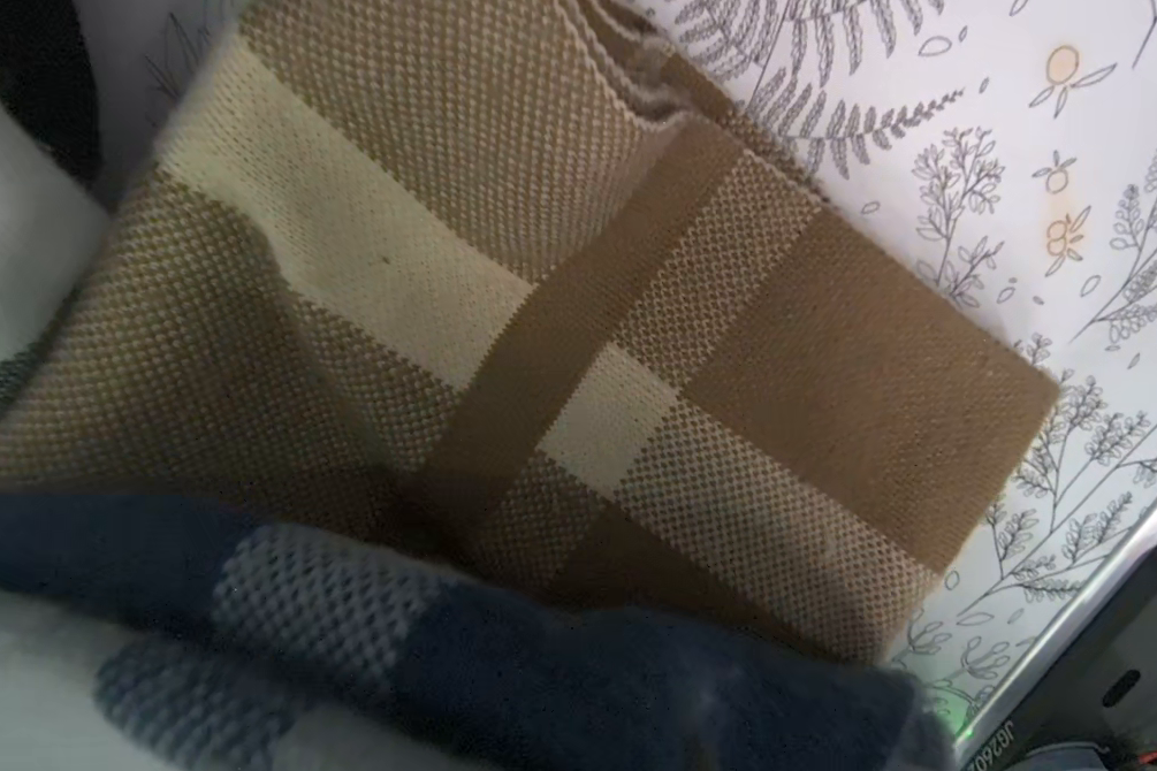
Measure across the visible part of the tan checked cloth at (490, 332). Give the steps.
Real size ≈ 21.0 cm
Edges: (173, 120), (909, 612)
Apparent size = √((909 - 173)² + (612 - 120)²) = 885 px
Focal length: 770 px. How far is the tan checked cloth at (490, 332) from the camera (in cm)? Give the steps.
Distance from the camera = focal length · real size / apparent size = 770 · 21.0 / 885 = 18.3 cm
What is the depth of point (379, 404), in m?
0.191
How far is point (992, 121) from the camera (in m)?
0.205
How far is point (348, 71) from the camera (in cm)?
15.2
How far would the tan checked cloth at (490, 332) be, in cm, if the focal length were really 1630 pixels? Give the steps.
Distance from the camera = focal length · real size / apparent size = 1630 · 21.0 / 885 = 38.7 cm
